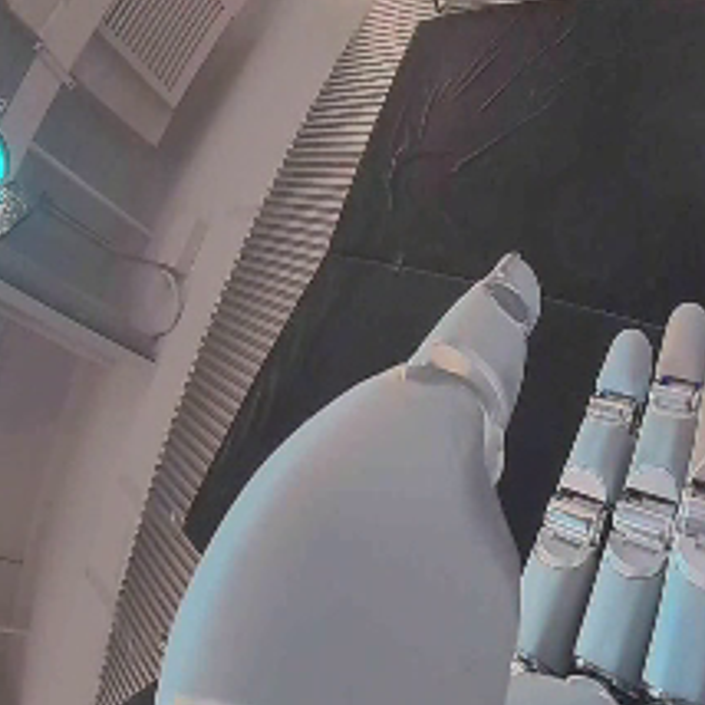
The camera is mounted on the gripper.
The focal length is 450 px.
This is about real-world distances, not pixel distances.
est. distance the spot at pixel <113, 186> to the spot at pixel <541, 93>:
1.9m.
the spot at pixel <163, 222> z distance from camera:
2.0m.
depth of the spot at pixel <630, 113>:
0.8m.
